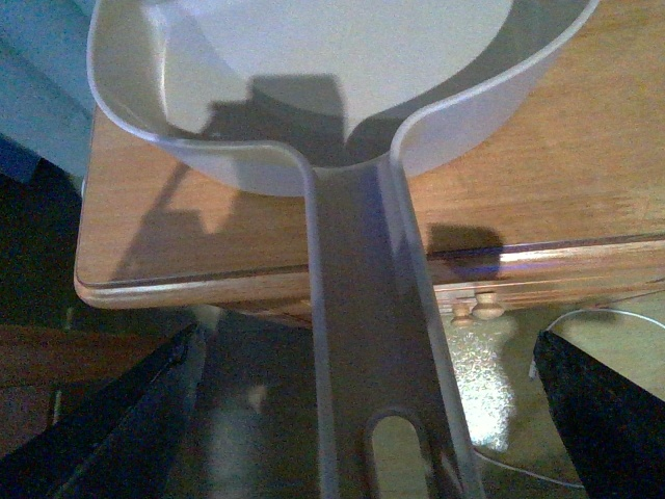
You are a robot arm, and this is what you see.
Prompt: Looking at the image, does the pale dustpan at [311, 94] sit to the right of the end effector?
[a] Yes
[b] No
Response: b

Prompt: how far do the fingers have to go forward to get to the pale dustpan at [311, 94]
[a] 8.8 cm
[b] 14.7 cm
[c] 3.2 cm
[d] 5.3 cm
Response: b

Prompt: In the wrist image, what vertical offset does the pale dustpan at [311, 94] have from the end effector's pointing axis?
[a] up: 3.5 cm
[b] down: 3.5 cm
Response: a

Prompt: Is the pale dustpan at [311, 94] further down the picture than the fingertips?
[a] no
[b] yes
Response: a

